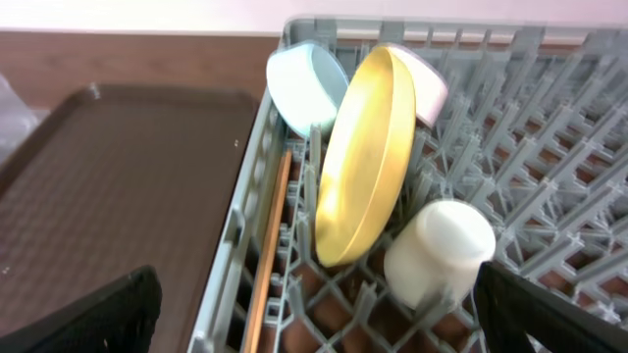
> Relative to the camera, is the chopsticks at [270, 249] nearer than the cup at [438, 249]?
No
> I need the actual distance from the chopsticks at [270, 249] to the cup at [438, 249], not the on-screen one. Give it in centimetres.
16.1 centimetres
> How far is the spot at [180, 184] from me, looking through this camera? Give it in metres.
0.397 metres
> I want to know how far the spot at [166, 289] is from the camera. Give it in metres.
0.315 metres
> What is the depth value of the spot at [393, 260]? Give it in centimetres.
27.9 centimetres
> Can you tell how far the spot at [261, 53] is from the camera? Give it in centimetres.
58.1 centimetres
